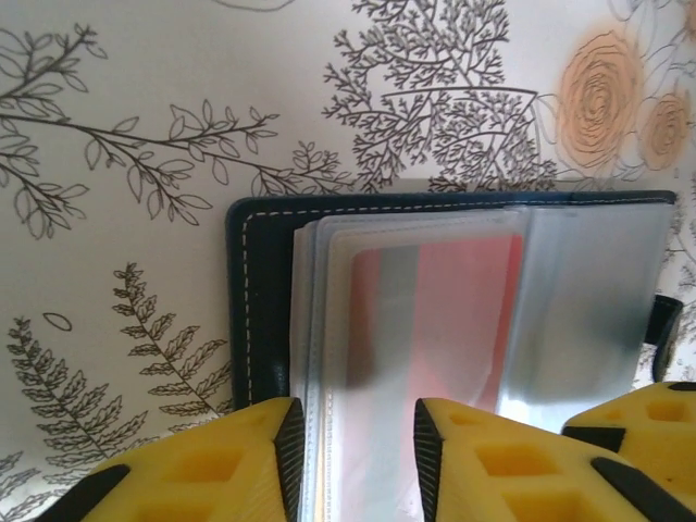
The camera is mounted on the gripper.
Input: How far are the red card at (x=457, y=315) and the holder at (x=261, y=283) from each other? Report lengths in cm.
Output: 5.1 cm.
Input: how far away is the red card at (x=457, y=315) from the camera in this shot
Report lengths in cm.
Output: 11.0 cm.
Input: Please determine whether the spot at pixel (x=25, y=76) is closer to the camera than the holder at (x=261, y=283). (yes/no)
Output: Yes.
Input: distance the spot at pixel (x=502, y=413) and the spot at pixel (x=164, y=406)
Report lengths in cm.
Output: 10.1 cm.
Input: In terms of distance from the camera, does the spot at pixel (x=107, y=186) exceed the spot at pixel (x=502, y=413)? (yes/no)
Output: No.
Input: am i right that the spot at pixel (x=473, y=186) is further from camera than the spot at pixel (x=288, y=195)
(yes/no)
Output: Yes.
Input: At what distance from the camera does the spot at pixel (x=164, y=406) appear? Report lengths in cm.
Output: 9.1 cm.
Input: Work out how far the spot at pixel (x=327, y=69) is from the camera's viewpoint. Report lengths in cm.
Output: 8.8 cm.
